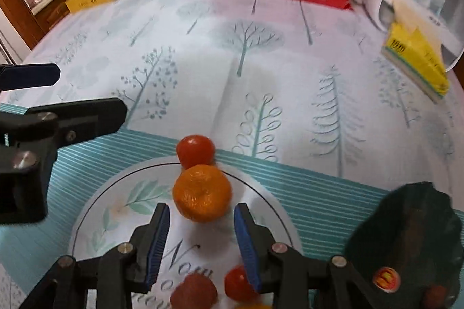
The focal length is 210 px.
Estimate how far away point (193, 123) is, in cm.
18.7
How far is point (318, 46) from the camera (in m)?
0.215
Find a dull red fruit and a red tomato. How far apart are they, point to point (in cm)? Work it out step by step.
Dull red fruit: at (194, 296), depth: about 10.6 cm
Red tomato: at (196, 150), depth: about 15.1 cm
Difference across the image: about 9.0 cm
Depth difference = 15.1 - 10.6 = 4.5 cm
Straight-line distance = sqrt(difference across the image^2 + depth difference^2) = sqrt(9.0^2 + 4.5^2) = 10.1 cm
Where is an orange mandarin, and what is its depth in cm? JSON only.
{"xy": [201, 193], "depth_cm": 12.7}
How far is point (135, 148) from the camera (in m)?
0.185
